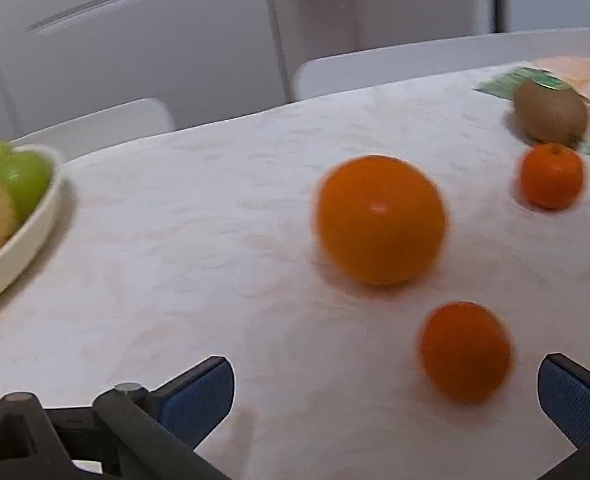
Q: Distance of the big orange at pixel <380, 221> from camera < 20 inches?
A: Yes.
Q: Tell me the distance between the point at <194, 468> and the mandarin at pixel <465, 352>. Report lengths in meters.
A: 0.115
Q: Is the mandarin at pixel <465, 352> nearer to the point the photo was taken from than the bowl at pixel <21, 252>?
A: Yes.
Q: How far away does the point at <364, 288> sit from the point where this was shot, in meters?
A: 0.230
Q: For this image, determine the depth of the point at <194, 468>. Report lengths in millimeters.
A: 72
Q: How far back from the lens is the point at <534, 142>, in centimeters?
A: 30.0
